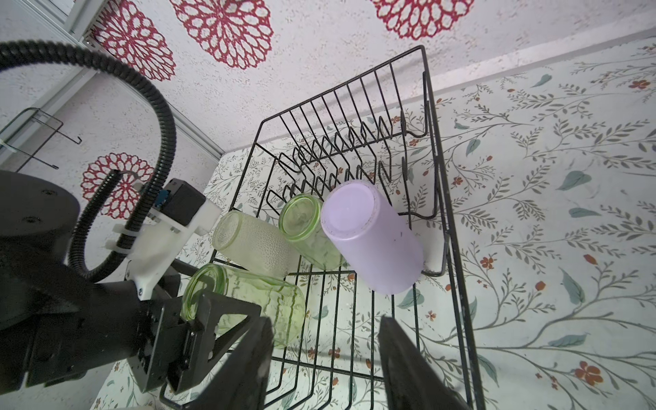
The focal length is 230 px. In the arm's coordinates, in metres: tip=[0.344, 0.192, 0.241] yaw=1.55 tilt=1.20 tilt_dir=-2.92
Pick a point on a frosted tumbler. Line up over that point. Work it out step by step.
Frosted tumbler: pixel (374, 240)
Where the gripper would land: (432, 366)
Error right in the image ≈ 0.000 m
Error up in the image ≈ 0.078 m
Image right, in the arm's axes = (cos(yaw), sin(yaw)) = (cos(1.55), sin(1.55)) = (0.021, 1.000)
Image up, in the arm's axes = (-sin(yaw), cos(yaw)) = (-1.000, 0.021)
Move = error right × image right + error up × image up = 0.000 × (0.021, 1.000) + 0.078 × (-1.000, 0.021) = (-0.078, 0.002) m
Goal = tip + move = (0.344, 0.192) + (-0.078, 0.002) = (0.266, 0.194) m
Distance to move = √((-0.078)² + 0.002²) = 0.078 m
Lined up before the move (within 0.02 m)? 0.078 ≥ 0.02, so no
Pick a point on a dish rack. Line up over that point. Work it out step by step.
Dish rack: pixel (338, 147)
Where the gripper would land: (432, 366)
Error right in the image ≈ -0.079 m
Error up in the image ≈ 0.350 m
Image right, in the arm's axes = (cos(yaw), sin(yaw)) = (cos(1.55), sin(1.55)) = (0.021, 1.000)
Image up, in the arm's axes = (-sin(yaw), cos(yaw)) = (-1.000, 0.021)
Move = error right × image right + error up × image up = -0.079 × (0.021, 1.000) + 0.350 × (-1.000, 0.021) = (-0.352, -0.072) m
Goal = tip + move = (0.344, 0.192) + (-0.352, -0.072) = (-0.008, 0.120) m
Distance to move = √((-0.352)² + (-0.072)²) = 0.359 m
Lined up before the move (within 0.02 m)? 0.359 ≥ 0.02, so no
